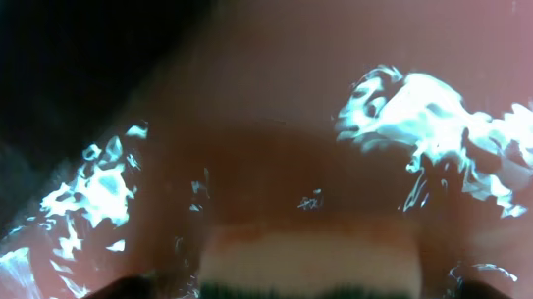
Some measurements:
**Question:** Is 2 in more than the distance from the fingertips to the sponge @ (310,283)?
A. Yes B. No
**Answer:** A. Yes

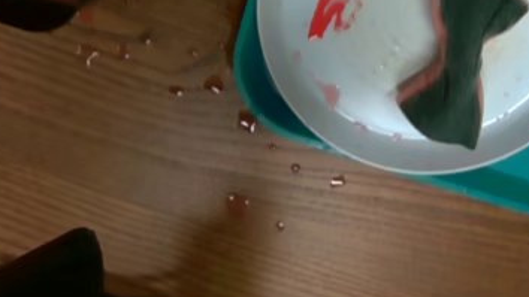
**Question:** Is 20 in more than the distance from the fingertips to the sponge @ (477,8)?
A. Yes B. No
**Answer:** A. Yes

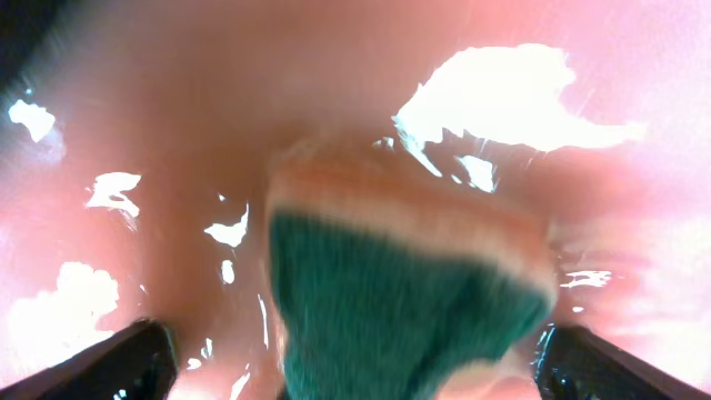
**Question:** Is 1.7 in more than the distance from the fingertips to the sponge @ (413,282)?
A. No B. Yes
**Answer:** B. Yes

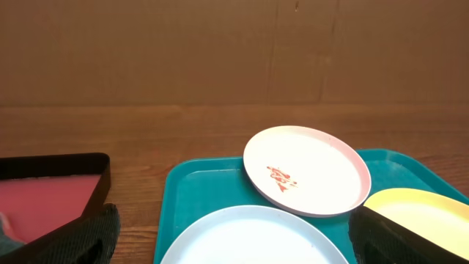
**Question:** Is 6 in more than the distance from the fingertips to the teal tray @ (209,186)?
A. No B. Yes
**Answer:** A. No

